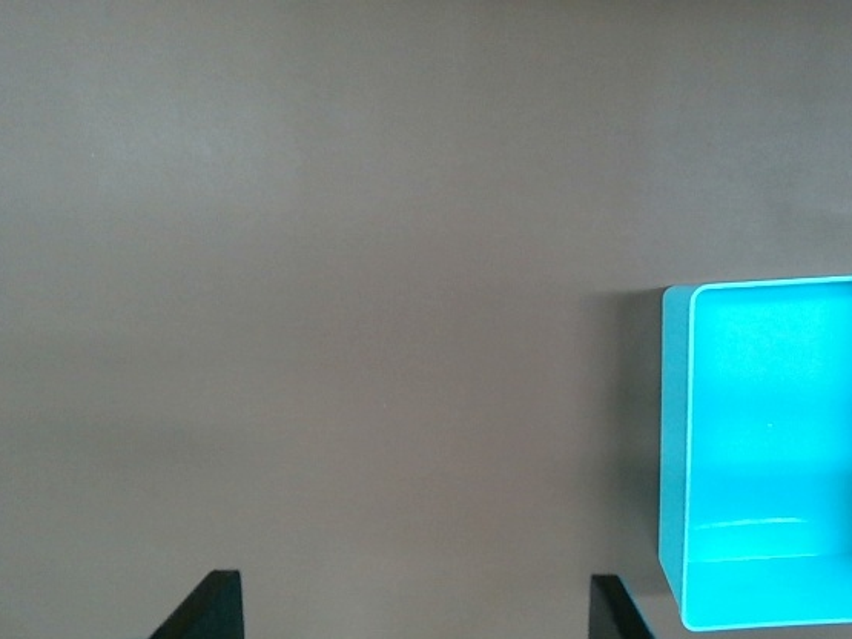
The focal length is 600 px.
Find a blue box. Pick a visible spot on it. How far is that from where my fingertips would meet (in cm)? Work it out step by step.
Where the fingertips would meet: pixel (421, 587), depth ≈ 16.4 cm
Blue box: pixel (803, 498), depth ≈ 62.7 cm
Forward = object depth - fingertip depth = 62.7 - 16.4 = 46.3 cm
Right of the fingertips ≈ 37.5 cm
Down from the fingertips ≈ 7.6 cm
Distance = sqrt(forward^2 + right^2 + down^2) = sqrt(46.3^2 + 37.5^2 + 7.6^2) = 60.1 cm
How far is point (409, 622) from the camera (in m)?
0.666
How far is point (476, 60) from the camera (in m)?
0.532
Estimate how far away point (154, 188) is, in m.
0.559
